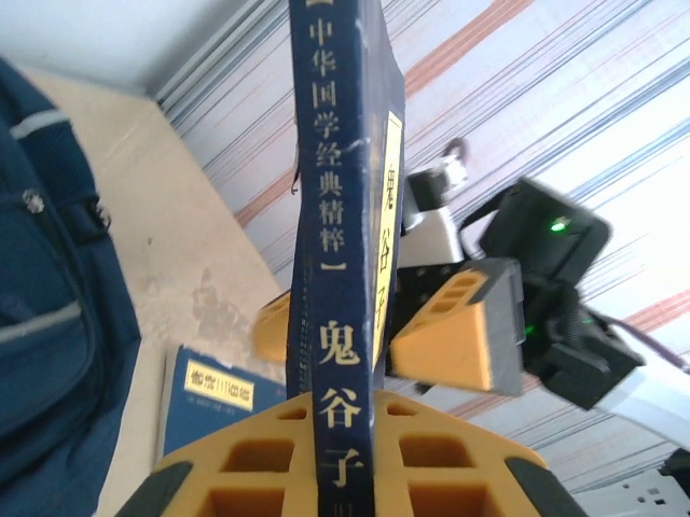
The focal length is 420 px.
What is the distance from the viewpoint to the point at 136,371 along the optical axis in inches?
15.47

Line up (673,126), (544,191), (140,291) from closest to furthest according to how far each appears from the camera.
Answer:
(544,191)
(140,291)
(673,126)

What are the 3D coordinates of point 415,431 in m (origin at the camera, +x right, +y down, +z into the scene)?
(0.013, 0.030, 0.071)

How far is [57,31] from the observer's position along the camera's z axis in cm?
58.3

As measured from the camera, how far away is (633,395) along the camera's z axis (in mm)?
315

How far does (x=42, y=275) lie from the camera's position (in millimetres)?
296

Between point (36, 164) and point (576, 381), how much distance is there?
1.505 feet

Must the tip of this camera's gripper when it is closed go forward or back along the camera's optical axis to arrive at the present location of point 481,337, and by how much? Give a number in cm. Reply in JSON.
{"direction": "forward", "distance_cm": 6.7}

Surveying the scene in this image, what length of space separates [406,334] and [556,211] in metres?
0.162

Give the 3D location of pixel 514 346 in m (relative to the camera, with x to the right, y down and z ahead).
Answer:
(0.076, 0.040, 0.183)

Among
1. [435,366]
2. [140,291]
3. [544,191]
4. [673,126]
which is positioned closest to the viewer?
[435,366]

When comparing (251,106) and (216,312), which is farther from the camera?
(251,106)

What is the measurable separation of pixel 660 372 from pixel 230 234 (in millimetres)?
568

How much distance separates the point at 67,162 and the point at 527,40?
63.0cm

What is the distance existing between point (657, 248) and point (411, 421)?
73.6 centimetres

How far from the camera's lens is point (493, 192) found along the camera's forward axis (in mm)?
676

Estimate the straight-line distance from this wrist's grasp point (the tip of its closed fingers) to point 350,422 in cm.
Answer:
3.6

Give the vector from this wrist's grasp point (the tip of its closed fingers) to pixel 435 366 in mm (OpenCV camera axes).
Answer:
(35, 8, 67)

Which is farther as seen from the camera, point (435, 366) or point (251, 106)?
point (251, 106)

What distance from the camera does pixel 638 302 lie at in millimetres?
657

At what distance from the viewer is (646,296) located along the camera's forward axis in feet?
2.142

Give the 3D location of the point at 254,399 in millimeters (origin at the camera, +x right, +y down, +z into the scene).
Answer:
(-99, 166, 485)

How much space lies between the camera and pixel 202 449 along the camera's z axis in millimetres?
66

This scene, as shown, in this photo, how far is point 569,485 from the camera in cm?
73.0

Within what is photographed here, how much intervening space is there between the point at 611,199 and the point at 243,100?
0.630 meters

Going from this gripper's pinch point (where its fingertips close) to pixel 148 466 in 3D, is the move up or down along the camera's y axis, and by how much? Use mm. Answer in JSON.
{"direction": "down", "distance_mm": 143}
